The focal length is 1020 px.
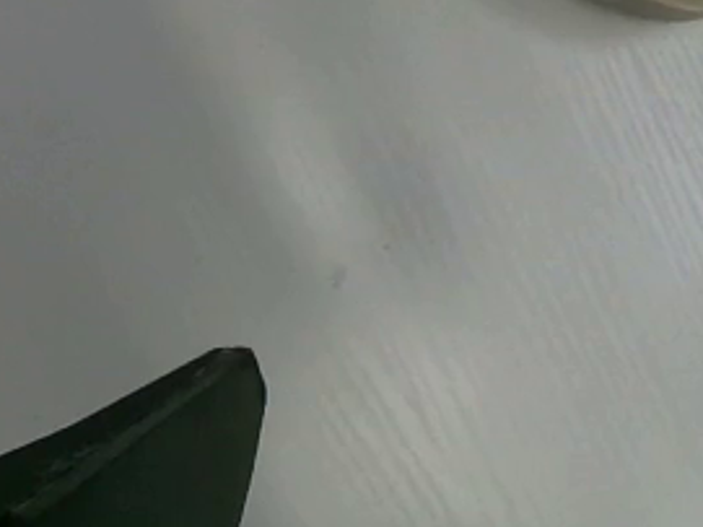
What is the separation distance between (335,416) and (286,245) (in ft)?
0.170

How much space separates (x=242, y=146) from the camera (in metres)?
0.289

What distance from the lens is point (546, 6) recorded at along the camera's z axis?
0.294 metres

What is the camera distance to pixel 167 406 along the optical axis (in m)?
0.124

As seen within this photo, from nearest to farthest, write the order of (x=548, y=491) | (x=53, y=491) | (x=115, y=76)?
(x=53, y=491) < (x=115, y=76) < (x=548, y=491)

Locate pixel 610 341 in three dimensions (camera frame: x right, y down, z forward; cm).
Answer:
(8.1, 2.4, 30.8)

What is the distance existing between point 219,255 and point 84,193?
0.038 m

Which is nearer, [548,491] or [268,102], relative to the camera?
[268,102]

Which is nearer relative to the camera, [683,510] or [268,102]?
[268,102]

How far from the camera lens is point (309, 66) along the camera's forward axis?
289 millimetres

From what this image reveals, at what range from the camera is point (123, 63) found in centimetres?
28.3

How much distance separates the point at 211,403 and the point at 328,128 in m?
0.166

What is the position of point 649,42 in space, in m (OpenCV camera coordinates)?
(0.091, -0.068, 0.299)

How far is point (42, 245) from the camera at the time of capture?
285mm

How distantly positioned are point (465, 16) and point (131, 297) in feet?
0.400

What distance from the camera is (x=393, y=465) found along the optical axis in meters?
0.304

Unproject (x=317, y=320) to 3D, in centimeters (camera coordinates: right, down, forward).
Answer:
(-0.9, 1.6, 29.7)

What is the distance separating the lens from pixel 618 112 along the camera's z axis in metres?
0.301

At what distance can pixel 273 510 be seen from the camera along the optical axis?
0.987 feet

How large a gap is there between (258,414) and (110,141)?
0.483 feet

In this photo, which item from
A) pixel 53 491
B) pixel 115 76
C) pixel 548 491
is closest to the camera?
pixel 53 491

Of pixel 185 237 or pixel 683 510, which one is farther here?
pixel 683 510

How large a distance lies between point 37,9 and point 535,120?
138 mm
